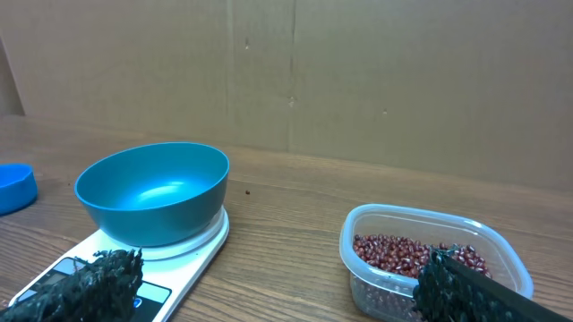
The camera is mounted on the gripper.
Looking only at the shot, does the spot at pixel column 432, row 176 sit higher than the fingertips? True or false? True.
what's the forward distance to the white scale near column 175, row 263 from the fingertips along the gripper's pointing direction Roughly 164 mm ahead of the tips.
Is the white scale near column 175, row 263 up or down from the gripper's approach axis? Move the gripper down.
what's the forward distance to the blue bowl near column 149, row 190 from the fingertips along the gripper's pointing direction Roughly 271 mm ahead of the tips.
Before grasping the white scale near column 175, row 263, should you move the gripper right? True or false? false
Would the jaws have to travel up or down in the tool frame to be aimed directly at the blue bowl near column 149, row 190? Go down.
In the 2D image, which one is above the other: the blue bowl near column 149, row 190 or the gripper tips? In the 2D image, the blue bowl near column 149, row 190 is above the gripper tips.
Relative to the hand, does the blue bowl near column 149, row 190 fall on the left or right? I'm going with left.
